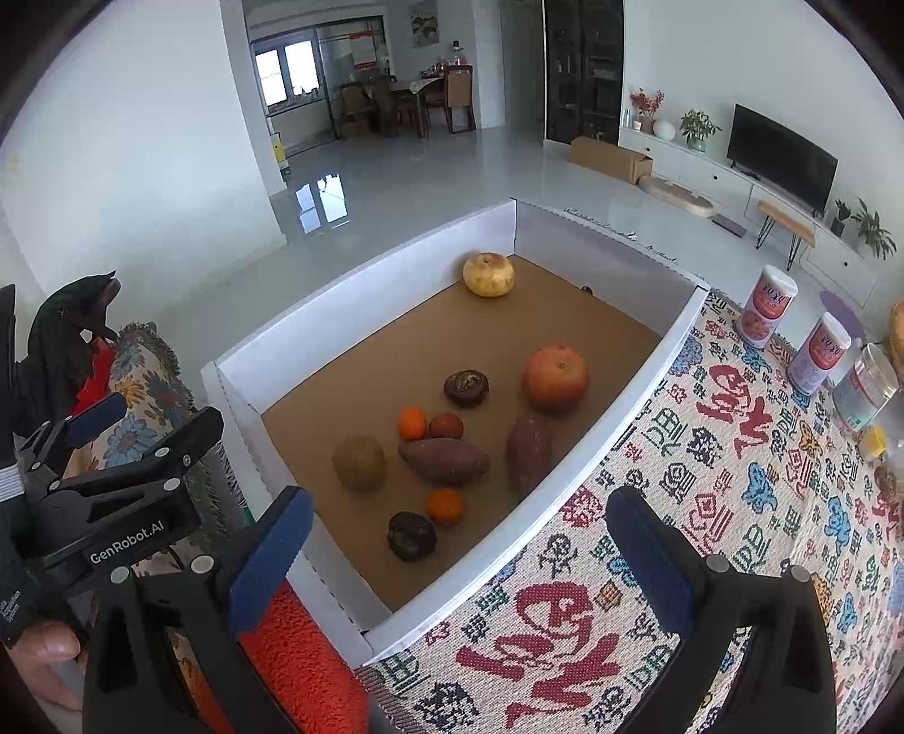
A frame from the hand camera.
Tell me if the yellow apple at <489, 274> would slide into a 0.04 m opening without touching the sides. Answer in JSON.
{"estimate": false}
Can you tell me whether the white-walled cardboard box or the red-orange apple at <555, 369> is closer to the camera? Answer in JSON.
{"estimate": "red-orange apple"}
Between the yellow apple at <489, 274> and the patterned cloth, what's closest to the camera? Answer in JSON.
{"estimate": "patterned cloth"}
How far is the brown pear from where the picture was taken (m)? Answer in JSON.
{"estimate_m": 0.285}
